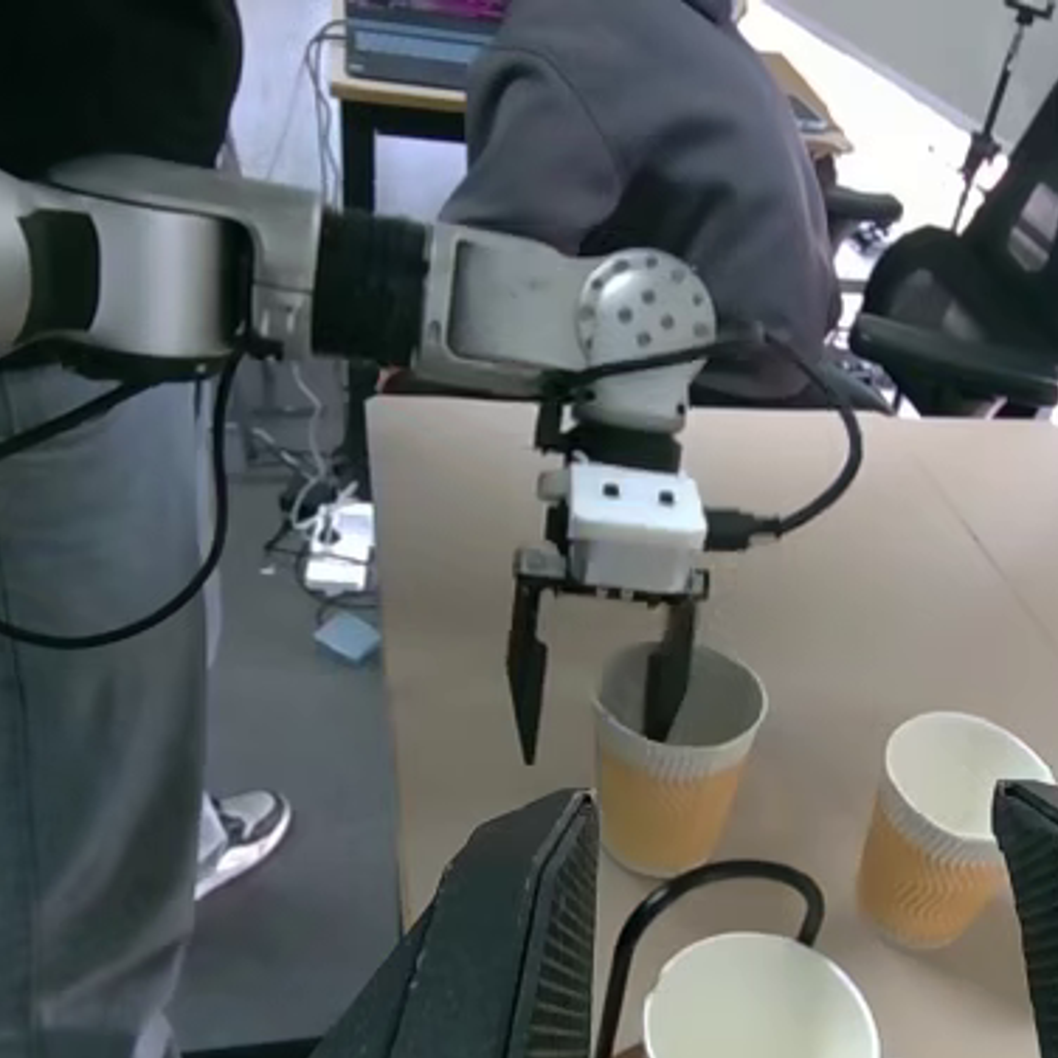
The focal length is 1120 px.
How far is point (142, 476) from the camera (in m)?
0.624
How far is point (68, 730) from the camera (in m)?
0.685
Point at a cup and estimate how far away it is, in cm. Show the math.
Position in the image: (932, 865)
Opposite edges: (901, 941), (986, 721)
Apparent size = sqrt((986 - 901)**2 + (941 - 721)**2) = 236 px
Physical size ~ 10.0 cm
Depth = focal length * physical size / apparent size = 1120 * 10.0 / 236 = 47.5 cm
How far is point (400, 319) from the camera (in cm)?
39.8
